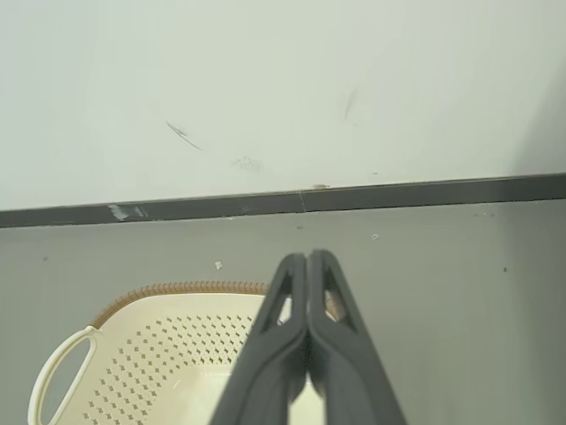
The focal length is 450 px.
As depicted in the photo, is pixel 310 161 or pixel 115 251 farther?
pixel 115 251

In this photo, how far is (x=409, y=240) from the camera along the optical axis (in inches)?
25.78

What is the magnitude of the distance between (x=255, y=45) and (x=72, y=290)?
495 mm

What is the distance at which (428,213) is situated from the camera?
2.231ft

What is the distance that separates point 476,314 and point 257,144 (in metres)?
0.37

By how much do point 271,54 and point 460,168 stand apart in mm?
293

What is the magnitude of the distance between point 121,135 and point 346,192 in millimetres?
352

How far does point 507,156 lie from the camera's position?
60.1 cm

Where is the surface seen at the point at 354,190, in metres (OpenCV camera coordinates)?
(0.108, -0.033, 0.693)

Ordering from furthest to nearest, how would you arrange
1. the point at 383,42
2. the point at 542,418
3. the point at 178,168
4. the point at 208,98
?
the point at 178,168 > the point at 208,98 > the point at 383,42 > the point at 542,418

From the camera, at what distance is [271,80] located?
0.59 meters

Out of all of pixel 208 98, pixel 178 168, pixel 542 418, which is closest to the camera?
pixel 542 418

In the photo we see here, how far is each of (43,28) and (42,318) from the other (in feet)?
1.42

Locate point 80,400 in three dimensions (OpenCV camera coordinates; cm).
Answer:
(-20.2, 18.7, 44.1)

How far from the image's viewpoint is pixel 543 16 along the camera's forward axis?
1.554 feet

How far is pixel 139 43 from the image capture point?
23.14 inches

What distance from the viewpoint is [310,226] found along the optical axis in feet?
2.37

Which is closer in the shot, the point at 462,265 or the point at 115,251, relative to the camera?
the point at 462,265

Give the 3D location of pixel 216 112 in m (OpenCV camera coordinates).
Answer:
(-0.090, -0.137, 0.642)

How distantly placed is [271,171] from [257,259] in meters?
0.14

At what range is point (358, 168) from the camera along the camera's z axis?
0.67m

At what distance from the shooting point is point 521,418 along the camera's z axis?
0.45 m

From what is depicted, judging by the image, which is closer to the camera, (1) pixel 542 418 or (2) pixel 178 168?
(1) pixel 542 418
